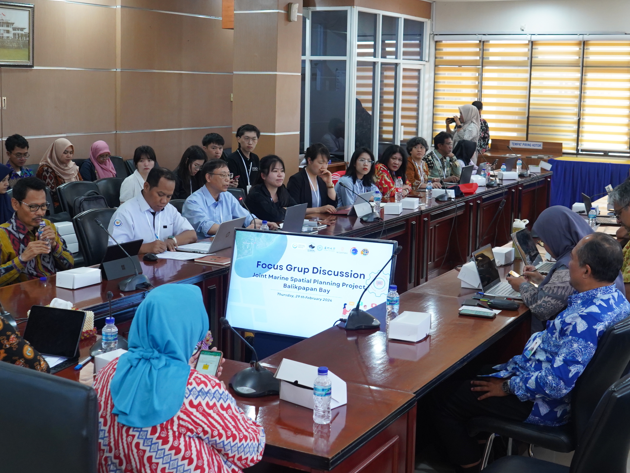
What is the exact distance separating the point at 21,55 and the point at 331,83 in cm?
472

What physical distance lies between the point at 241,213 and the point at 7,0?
3.60 meters

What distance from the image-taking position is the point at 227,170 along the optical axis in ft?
17.9

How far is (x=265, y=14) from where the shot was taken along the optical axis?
29.4 ft

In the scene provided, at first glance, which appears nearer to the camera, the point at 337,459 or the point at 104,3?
the point at 337,459

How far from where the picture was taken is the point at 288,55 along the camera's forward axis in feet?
30.0

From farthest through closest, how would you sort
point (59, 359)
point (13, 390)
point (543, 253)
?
point (543, 253) > point (59, 359) > point (13, 390)

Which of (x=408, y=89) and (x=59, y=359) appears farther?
(x=408, y=89)

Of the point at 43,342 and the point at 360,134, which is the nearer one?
the point at 43,342

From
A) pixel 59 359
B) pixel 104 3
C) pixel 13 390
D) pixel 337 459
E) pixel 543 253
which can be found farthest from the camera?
pixel 104 3

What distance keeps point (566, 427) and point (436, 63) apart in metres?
11.0

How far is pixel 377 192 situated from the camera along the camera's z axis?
23.1ft

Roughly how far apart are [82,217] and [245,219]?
100 cm

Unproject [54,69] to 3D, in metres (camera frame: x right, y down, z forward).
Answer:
(-2.59, -1.66, 8.04)

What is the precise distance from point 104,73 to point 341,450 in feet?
23.7

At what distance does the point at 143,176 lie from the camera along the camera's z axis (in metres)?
6.81

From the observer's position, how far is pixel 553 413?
309cm

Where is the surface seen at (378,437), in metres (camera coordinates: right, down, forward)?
(0.19, 0.61, 2.48)

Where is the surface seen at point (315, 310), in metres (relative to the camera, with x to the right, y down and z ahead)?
(0.00, 0.32, 3.51)

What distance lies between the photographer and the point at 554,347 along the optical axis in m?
3.07

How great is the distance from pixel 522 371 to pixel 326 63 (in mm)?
8567

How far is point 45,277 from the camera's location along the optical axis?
405 centimetres

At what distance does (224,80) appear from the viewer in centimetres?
1042
